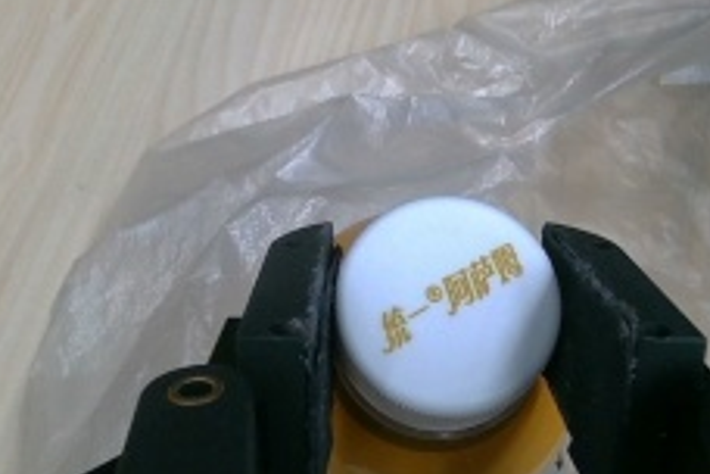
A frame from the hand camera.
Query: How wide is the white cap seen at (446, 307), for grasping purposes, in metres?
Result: 0.03
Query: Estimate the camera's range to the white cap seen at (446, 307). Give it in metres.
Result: 0.09
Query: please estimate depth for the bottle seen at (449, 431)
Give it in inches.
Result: 4
